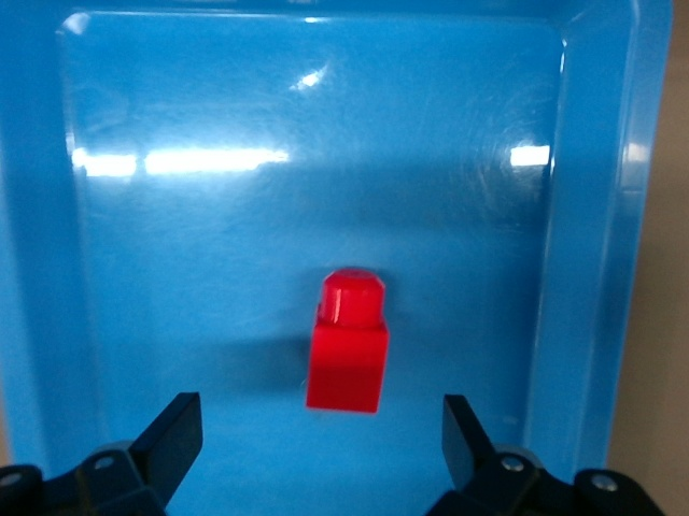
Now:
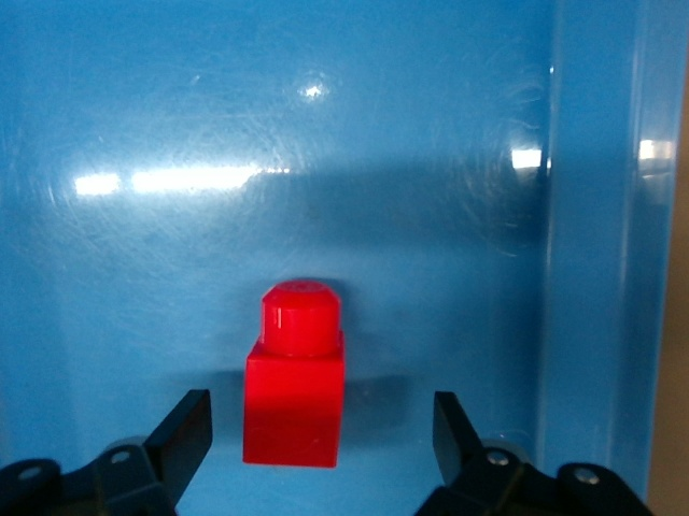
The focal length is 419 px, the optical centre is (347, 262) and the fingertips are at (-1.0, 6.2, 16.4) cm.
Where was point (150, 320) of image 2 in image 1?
[226, 295]
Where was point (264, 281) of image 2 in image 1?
[320, 267]
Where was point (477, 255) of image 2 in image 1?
[488, 249]
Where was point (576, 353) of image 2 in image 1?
[562, 336]
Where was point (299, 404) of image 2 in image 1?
[354, 363]
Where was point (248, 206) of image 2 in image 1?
[310, 207]
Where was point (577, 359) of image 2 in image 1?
[562, 342]
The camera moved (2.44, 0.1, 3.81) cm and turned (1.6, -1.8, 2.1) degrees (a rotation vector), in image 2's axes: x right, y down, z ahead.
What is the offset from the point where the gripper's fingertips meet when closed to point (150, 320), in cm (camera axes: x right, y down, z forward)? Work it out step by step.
Match in image 1: (226, 295)
Lens distortion: small
Without the rotation = (226, 295) rotated by (-1.6, 1.8, -2.1) degrees = (241, 311)
Parallax in x = 241 − 150 = 91 px
Pixels from centre = 241 − 347 = -106 px
Depth = (focal length × move right − pixels from centre × move ahead) / parallax = (419 × 2.44 − (-106) × 3.81) / 91 = (1022.36 − (-403.86)) / 91 = 1426.22 / 91 = 15.7 cm
Right of the camera = (x − centre x) × depth / focal length = (150 − 347) × 15.7 / 419 = -7.4 cm
Down from the camera = (y − centre y) × depth / focal length = (320 − 262) × 15.7 / 419 = 2.2 cm
From the fingertips = (right, down, depth) − fingertips = (-7.4, 2.2, 15.7) − (-1.0, 6.2, 16.4) = (-6.4, -4.0, -0.7) cm
Between the fingers? no
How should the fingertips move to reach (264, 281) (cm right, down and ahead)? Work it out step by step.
Match in image 1: (320, 267)
Lens distortion: small
Without the rotation = (320, 267) rotated by (-1.6, 1.8, -2.1) degrees = (334, 279)
Parallax in x = 334 − 264 = 70 px
Pixels from centre = 334 − 347 = -13 px
Depth = (focal length × move right − pixels from centre × move ahead) / parallax = (419 × 2.44 − (-13) × 3.81) / 70 = (1022.36 − (-49.53)) / 70 = 1071.89 / 70 = 15.3 cm
Right of the camera = (x − centre x) × depth / focal length = (264 − 347) × 15.3 / 419 = -3.0 cm
Down from the camera = (y − centre y) × depth / focal length = (281 − 262) × 15.3 / 419 = 0.7 cm
From the fingertips = (right, down, depth) − fingertips = (-3.0, 0.7, 15.3) − (-1.0, 6.2, 16.4) = (-2.0, -5.5, -1.1) cm
Between the fingers? no
